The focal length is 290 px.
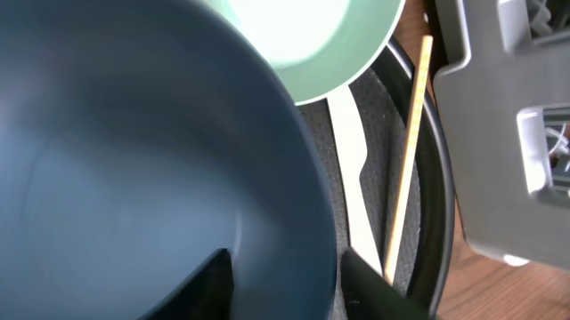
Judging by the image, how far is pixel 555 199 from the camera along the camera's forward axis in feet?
0.589

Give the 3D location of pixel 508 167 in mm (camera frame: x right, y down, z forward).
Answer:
(151, 5, 195)

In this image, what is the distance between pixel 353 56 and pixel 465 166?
0.139m

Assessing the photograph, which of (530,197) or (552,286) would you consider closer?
(530,197)

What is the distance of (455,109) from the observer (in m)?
0.216

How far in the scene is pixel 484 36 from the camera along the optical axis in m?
0.180

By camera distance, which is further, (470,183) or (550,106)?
(470,183)

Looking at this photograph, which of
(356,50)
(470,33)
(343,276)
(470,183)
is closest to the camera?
(343,276)

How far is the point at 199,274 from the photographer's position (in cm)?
7.4

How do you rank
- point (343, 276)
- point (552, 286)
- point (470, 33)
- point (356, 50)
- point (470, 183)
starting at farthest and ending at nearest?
point (552, 286) → point (470, 183) → point (470, 33) → point (356, 50) → point (343, 276)

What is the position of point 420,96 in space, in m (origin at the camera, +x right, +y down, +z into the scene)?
(0.090, -0.043, 0.194)

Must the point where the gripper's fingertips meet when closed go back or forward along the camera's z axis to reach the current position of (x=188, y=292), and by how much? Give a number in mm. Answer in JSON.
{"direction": "back", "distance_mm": 30}

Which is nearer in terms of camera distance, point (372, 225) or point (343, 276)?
point (343, 276)

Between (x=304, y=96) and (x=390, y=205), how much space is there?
118 millimetres

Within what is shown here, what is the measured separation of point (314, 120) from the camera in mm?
198

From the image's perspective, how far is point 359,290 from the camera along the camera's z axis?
0.069 m

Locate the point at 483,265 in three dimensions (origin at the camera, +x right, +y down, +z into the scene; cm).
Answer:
(18.1, 9.7, 26.5)

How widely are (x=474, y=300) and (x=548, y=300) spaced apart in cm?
10.2

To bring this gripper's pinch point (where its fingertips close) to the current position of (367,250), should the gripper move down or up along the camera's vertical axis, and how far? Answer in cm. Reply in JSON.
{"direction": "down", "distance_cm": 3.3}

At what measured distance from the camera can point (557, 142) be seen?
253mm

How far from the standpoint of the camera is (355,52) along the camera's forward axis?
160mm

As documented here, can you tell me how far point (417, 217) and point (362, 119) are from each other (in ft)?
0.303

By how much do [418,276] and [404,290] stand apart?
1.6 centimetres

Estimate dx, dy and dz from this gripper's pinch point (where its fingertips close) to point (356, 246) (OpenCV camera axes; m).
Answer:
(0.052, 0.030, 0.118)

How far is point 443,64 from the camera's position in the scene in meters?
0.222

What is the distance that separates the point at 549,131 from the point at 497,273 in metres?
0.137

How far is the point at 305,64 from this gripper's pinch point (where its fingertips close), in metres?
0.119
